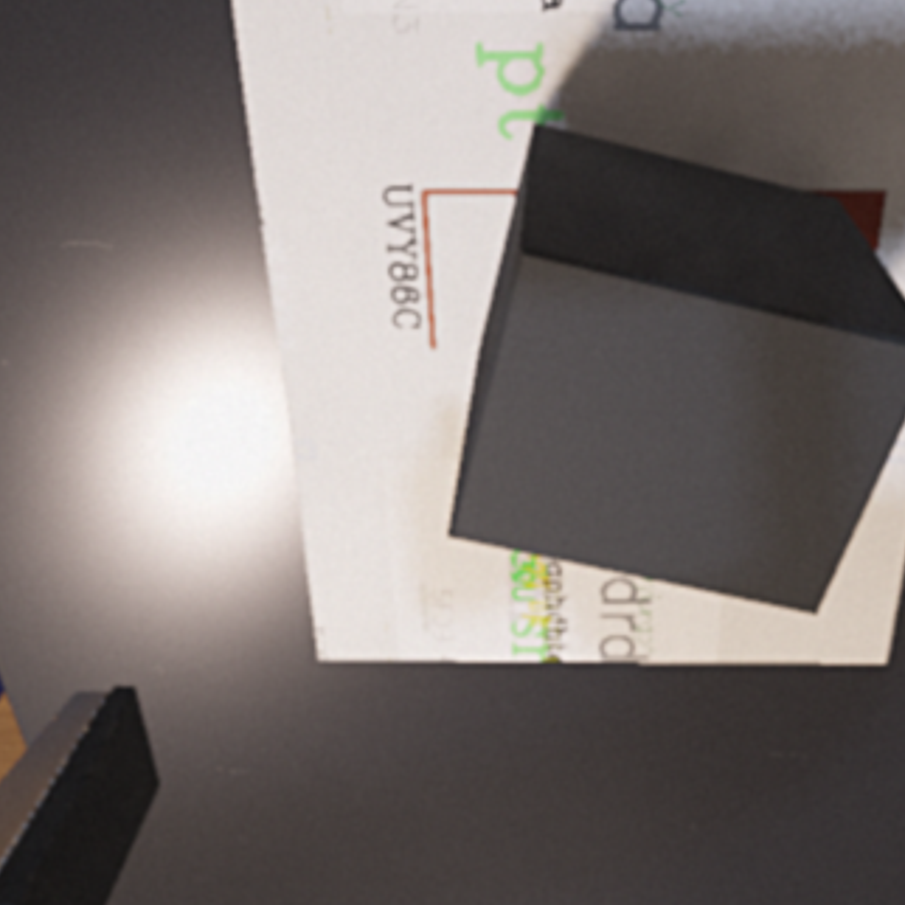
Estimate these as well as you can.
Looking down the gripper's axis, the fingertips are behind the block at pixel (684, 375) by 8 cm.
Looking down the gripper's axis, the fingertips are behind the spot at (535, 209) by 10 cm.
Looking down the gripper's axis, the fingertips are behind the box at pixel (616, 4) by 16 cm.
